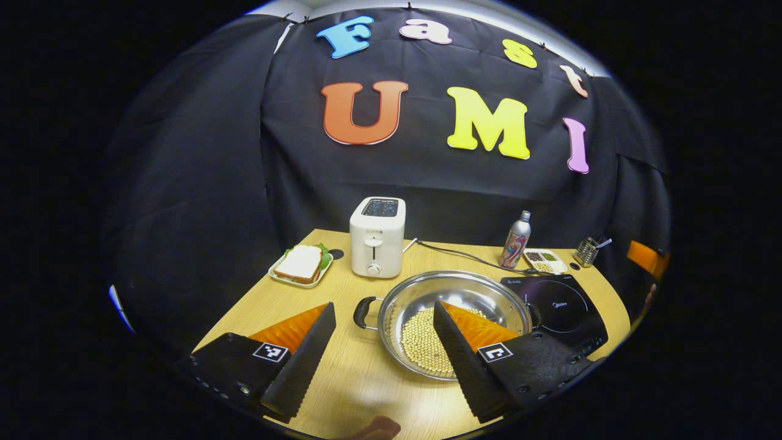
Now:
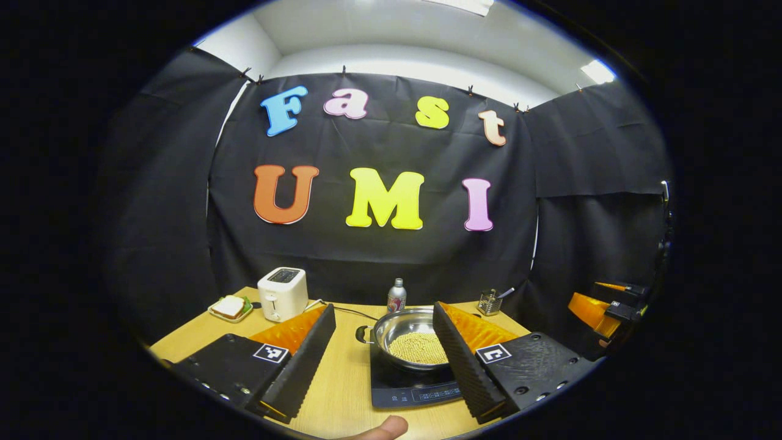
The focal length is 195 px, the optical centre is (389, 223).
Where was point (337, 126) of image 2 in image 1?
[421, 48]
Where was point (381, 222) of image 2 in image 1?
[488, 146]
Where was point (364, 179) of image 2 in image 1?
[464, 99]
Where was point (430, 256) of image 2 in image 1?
[534, 192]
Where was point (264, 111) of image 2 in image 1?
[322, 39]
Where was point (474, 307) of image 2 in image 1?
[570, 256]
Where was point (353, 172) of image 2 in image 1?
[450, 90]
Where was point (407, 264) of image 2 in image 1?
[515, 198]
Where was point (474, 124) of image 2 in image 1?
[559, 73]
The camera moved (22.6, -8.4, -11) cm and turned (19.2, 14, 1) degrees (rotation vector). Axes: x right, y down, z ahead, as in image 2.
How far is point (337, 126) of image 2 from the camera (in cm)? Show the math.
In image 1: (421, 48)
Lens distortion: too large to triangulate
Estimated depth ~ 80.6 cm
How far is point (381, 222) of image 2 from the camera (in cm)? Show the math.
In image 1: (488, 146)
Lens distortion: too large to triangulate
Estimated depth ~ 85.3 cm
